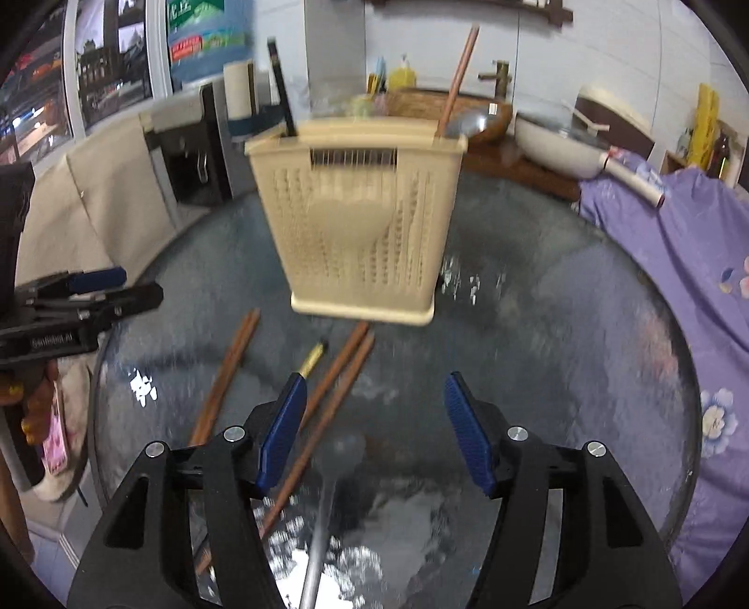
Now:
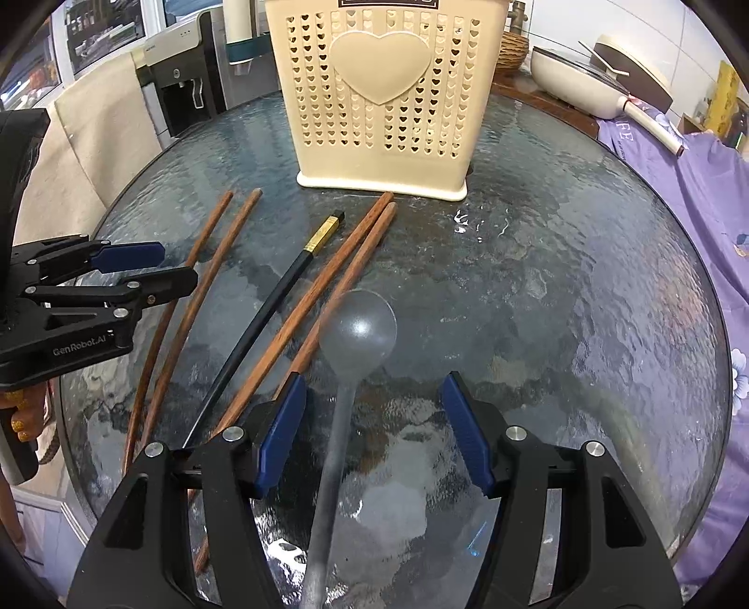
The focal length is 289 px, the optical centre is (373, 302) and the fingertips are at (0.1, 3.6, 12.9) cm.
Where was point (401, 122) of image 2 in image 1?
[372, 262]
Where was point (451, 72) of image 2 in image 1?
[411, 221]
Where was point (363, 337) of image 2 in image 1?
[349, 447]
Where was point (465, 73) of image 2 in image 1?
[423, 220]
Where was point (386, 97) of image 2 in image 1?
[358, 243]
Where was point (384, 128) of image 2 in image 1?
[358, 267]
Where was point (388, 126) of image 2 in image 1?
[361, 265]
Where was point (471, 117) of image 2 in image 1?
[431, 254]
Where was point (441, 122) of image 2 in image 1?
[406, 260]
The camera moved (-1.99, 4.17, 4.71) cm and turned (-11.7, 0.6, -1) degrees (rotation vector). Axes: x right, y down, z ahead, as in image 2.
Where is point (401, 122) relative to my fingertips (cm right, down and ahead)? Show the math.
In image 1: (372, 262)
Lens distortion: too large to triangulate
Depth ≈ 15.8 cm
Right of the camera ≈ 1.8 cm
Down from the camera ≈ -11.4 cm
From the fingertips = (right, down, depth) - fingertips = (1.8, -11.4, 15.8) - (0.1, 3.6, 12.9) = (1.7, -15.0, 2.9) cm
Would the fingertips close on that exact spot? no
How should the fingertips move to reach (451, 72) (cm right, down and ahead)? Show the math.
In image 1: (411, 221)
Lens distortion: too large to triangulate
Depth ≈ 12.2 cm
Right of the camera ≈ 4.4 cm
Down from the camera ≈ -13.1 cm
From the fingertips = (right, down, depth) - fingertips = (4.4, -13.1, 12.2) - (0.1, 3.6, 12.9) = (4.3, -16.7, -0.7) cm
Would the fingertips close on that exact spot? no
